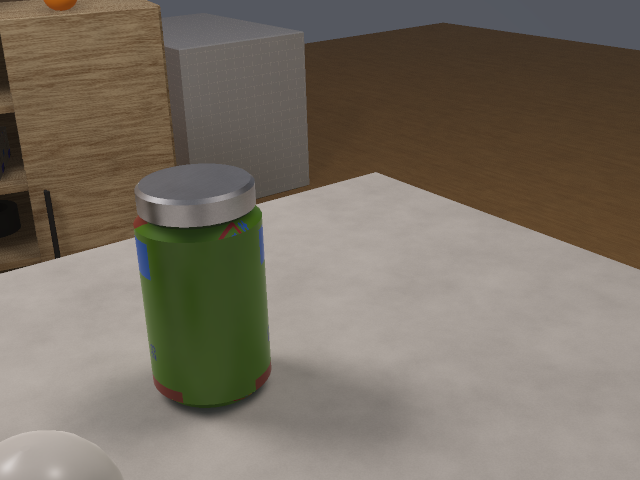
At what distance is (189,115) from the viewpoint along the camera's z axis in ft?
8.314

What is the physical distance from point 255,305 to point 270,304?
0.119m

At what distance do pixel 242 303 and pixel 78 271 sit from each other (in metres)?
0.229

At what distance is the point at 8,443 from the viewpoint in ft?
0.969

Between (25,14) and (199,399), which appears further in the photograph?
(25,14)

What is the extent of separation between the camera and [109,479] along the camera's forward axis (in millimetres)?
297

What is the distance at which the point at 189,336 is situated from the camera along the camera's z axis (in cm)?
40.3

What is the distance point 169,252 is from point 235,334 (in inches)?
2.18

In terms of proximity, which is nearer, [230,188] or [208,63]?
[230,188]

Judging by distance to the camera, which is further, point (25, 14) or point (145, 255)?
point (25, 14)

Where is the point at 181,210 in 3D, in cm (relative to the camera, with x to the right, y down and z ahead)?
(-6.5, -1.4, 37.9)

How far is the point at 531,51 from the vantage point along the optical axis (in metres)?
5.158

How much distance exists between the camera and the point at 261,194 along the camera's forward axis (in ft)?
9.152

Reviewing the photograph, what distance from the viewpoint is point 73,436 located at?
30.7 cm

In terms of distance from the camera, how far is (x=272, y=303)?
53.3cm

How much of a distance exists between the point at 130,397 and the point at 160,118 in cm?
121.1

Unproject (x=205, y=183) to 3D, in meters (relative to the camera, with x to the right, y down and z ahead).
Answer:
(-0.056, -0.028, 0.400)
